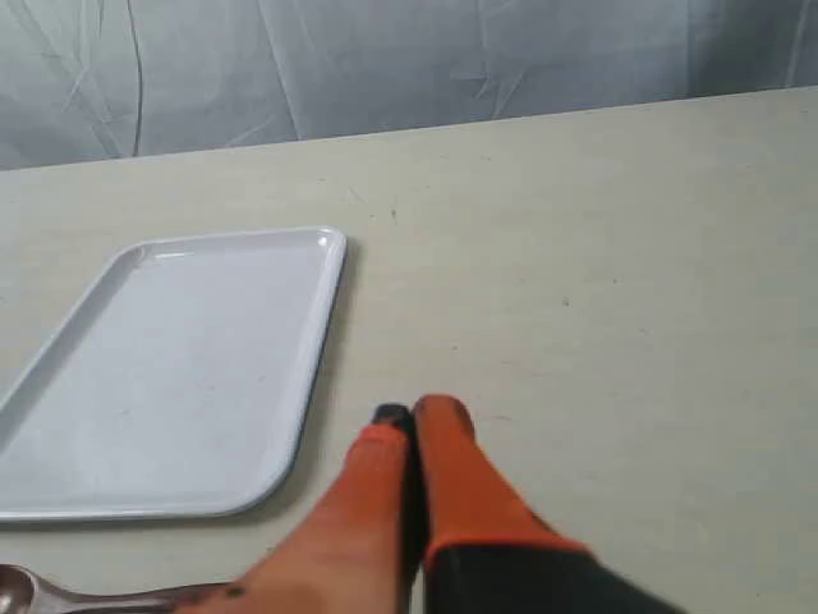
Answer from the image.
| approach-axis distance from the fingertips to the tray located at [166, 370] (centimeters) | 26 |
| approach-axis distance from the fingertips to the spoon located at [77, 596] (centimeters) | 12 |
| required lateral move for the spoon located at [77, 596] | left |
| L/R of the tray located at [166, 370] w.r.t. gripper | left |
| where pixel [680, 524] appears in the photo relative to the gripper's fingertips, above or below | below |
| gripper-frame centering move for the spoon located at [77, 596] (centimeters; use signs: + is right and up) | (-15, -16) |
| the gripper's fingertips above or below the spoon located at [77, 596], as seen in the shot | above |
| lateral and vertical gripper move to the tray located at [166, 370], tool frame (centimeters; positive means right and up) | (-15, -12) |
